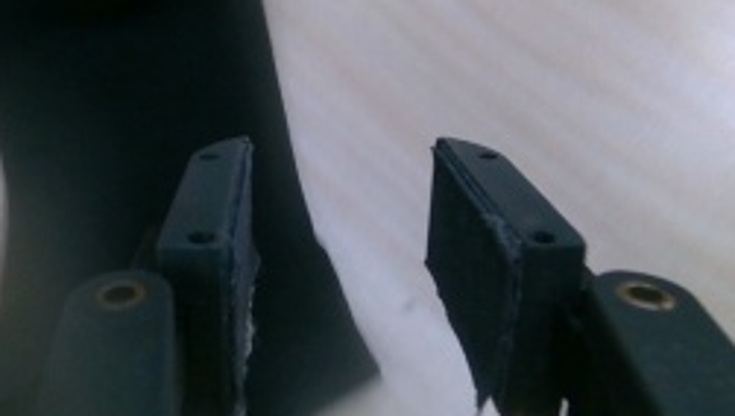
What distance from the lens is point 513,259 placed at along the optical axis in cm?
7.6

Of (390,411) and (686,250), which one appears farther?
(686,250)

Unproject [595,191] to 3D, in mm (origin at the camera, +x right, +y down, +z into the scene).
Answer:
(65, -5, 194)

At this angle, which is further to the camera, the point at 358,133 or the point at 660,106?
the point at 660,106

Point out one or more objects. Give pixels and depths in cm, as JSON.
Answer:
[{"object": "sock", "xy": [133, 95], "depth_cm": 18.1}]

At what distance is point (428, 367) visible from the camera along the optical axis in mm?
167

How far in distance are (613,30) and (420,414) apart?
0.461 ft

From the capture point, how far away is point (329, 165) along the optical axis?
0.18m

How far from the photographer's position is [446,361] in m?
0.17

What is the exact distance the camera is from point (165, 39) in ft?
0.62

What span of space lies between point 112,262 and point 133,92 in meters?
0.05

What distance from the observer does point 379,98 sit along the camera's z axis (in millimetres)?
195

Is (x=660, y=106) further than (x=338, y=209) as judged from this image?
Yes

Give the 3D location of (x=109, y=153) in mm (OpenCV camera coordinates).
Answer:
(-74, -15, 174)

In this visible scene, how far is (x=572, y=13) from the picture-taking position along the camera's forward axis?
0.22m

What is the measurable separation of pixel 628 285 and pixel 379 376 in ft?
0.32

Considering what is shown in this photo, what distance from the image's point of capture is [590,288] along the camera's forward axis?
7.5cm

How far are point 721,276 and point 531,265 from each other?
14.0 cm
